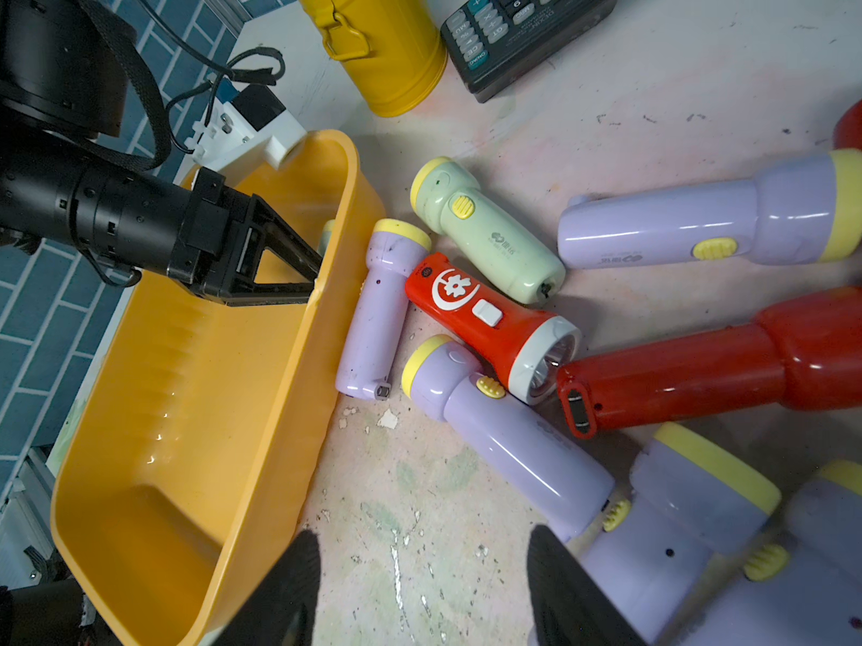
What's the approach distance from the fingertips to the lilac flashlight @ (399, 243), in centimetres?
Approx. 19.4 centimetres.
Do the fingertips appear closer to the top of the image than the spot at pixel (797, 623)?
Yes.
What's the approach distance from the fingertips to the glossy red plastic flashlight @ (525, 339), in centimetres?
Approx. 10.9 centimetres.
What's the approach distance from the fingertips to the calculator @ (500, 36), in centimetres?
Approx. 30.0 centimetres.
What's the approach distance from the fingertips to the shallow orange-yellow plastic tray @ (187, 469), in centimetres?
Approx. 19.9 centimetres.
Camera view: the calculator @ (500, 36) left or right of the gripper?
Pretty sure it's right.
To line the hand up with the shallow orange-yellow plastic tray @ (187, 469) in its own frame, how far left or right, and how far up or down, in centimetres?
Move the gripper 22.3 centimetres to the left and 18.1 centimetres down.
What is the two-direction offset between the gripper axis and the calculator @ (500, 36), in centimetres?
The in-plane displacement from the gripper axis to the calculator @ (500, 36) amounts to 6.7 centimetres to the right and 15.8 centimetres up.
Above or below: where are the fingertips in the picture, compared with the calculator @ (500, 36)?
In the picture, the fingertips are below the calculator @ (500, 36).
